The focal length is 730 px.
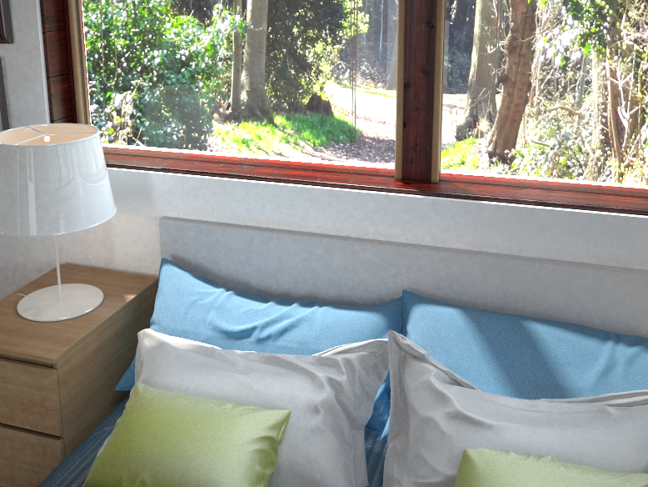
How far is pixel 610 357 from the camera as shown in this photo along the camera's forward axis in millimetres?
2102

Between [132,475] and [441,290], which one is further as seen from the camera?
[441,290]

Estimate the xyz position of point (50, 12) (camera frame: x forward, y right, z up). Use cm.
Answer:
(255, -100, 84)

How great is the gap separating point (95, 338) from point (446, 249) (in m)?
1.14

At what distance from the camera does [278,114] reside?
8.25 feet

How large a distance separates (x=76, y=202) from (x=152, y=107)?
58 centimetres

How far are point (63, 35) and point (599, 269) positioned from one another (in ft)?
6.68

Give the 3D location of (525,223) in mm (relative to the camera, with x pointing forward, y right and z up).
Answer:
(2246, 615, 65)

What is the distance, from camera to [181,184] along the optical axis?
257 cm

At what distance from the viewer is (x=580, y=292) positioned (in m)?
2.23

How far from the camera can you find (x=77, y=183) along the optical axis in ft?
7.30

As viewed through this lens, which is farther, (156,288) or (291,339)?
(156,288)

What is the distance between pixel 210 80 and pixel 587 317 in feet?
4.82

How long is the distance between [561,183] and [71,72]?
182cm

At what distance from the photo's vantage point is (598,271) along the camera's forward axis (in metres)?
2.20

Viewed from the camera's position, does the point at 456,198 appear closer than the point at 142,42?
Yes

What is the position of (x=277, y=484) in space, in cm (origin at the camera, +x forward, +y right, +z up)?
(194, -12, -60)

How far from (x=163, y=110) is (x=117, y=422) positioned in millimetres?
1152

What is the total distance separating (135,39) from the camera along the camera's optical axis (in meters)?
2.58

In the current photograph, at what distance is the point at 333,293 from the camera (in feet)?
8.16

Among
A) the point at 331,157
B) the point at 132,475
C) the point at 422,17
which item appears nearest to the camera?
the point at 132,475

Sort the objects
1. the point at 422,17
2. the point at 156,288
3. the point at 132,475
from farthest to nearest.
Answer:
the point at 156,288, the point at 422,17, the point at 132,475

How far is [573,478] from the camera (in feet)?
5.59
